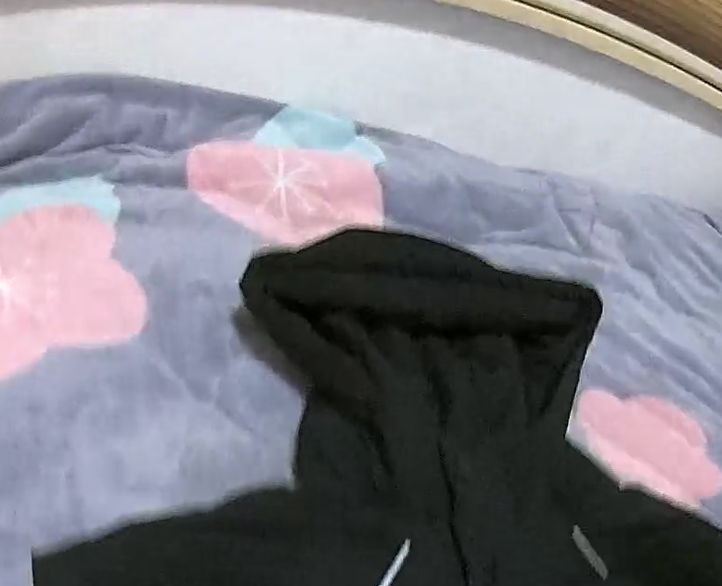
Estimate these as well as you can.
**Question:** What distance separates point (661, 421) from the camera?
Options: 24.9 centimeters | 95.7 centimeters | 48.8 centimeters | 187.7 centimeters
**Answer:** 48.8 centimeters

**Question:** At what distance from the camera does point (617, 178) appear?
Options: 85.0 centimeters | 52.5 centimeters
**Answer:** 85.0 centimeters

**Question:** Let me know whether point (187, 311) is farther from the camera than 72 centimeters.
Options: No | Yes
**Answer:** No

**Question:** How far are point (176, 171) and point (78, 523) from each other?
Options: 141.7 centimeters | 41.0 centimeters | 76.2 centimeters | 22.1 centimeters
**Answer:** 41.0 centimeters

